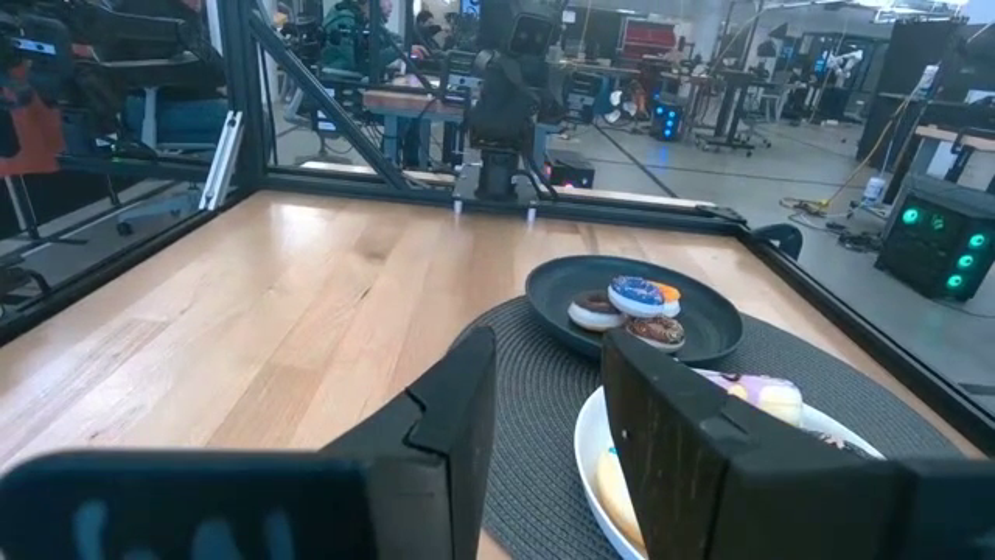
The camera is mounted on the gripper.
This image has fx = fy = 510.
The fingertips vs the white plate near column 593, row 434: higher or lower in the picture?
Higher
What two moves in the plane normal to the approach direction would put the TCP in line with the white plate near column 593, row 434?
0.048 metres to the right and 0.142 metres down
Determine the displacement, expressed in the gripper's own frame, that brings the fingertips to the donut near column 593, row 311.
0.071 metres to the right, 0.121 metres down and 0.301 metres forward
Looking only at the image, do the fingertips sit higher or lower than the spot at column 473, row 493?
Higher
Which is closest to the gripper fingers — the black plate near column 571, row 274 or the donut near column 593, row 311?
The donut
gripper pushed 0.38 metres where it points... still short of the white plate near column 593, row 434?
No
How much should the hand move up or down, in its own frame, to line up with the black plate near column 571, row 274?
0.117 metres down
